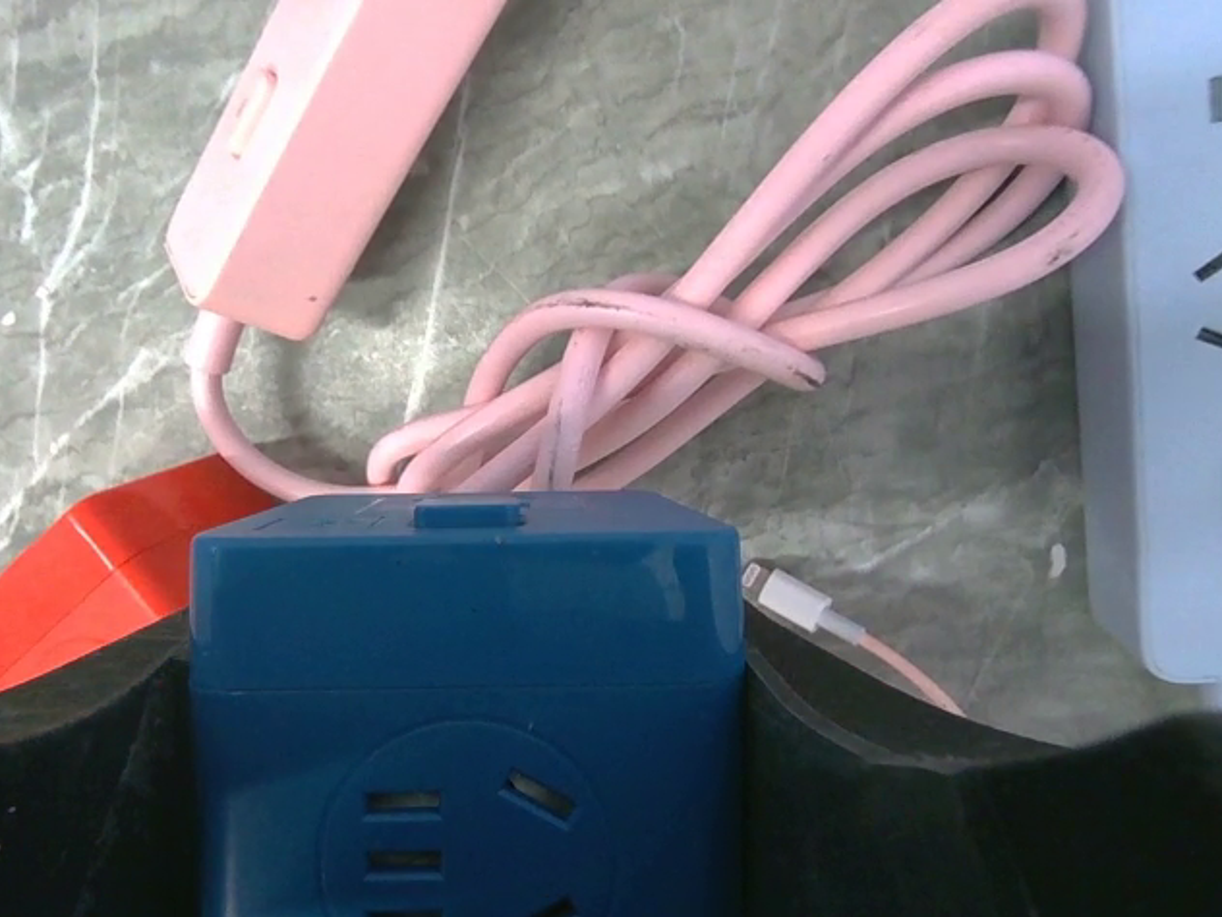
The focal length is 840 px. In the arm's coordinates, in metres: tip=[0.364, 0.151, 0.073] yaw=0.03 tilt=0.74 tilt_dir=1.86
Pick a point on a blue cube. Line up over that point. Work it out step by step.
Blue cube: at (465, 666)
Where the gripper would land: (485, 565)
Error right in the image ≈ 0.014 m (measured in the arm's xy plane; from this camera angle, the point appears left of the landing spot)
Error up in the image ≈ 0.007 m (measured in the arm's xy plane; from this camera angle, the point appears below the landing spot)
Image right, in the arm's axes = (cos(yaw), sin(yaw)) = (cos(0.03), sin(0.03)) = (1.000, 0.030)
Image up, in the arm's axes = (-sin(yaw), cos(yaw)) = (-0.030, 1.000)
Move = error right × image right + error up × image up = 0.014 × (1.000, 0.030) + 0.007 × (-0.030, 1.000) = (0.014, 0.007) m
New position = tip + move = (0.364, 0.151) + (0.014, 0.007) = (0.378, 0.158) m
Distance to move = √(0.014² + 0.007²) = 0.016 m
Lined up before moving (within 0.02 m)? 0.016 < 0.02, so yes
